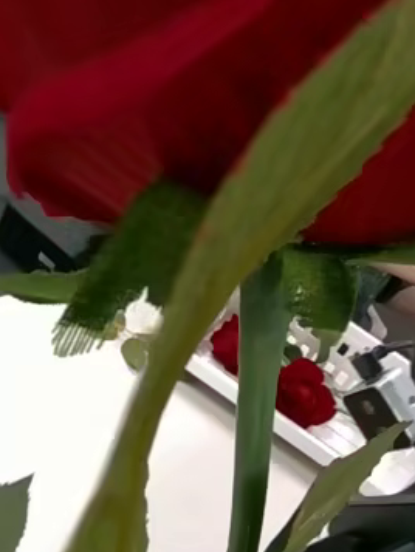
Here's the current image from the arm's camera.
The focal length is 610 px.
Looking at this photo, what's the depth of pixel (36, 371)? Use centimetres.
=> 63.7cm
pixel (174, 521) further than 100cm from cam
Return a boolean.
=> false
How far off is pixel (64, 240) from whoever took this picture? Use centimetres.
=> 228.3cm
How far does pixel (398, 540) lie from the point of view of this shot? Use centimetres.
=> 30.7cm
Does the camera see pixel (366, 391) at a greater distance than pixel (37, 484)? Return a boolean.
=> false
depth of pixel (296, 467)
Use centimetres.
=> 72.0cm
